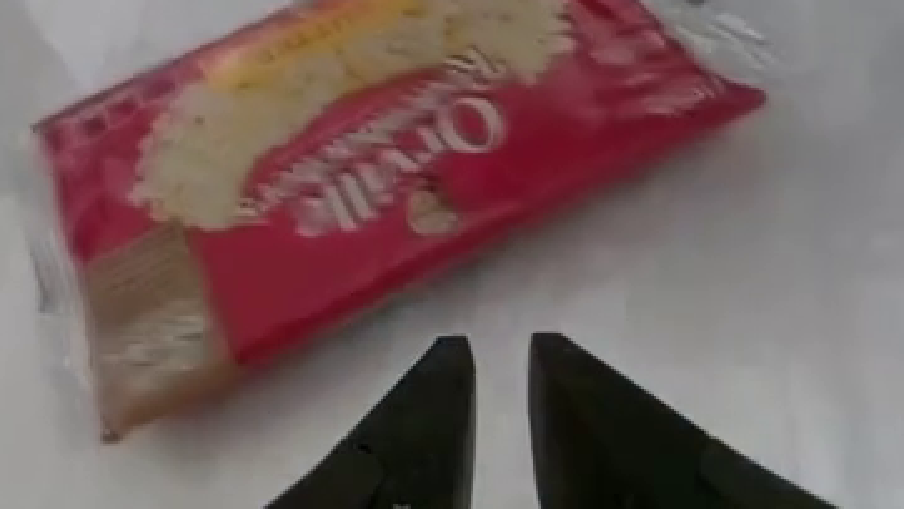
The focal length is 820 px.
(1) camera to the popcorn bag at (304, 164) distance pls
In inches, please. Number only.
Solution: 7.3
